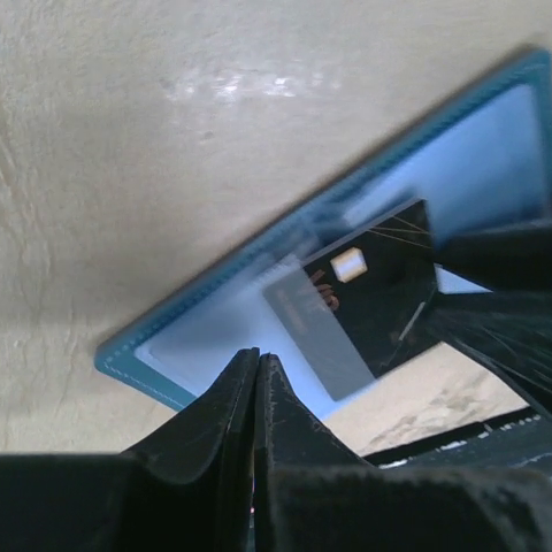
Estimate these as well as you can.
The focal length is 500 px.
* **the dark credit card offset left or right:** 0.03 m right.
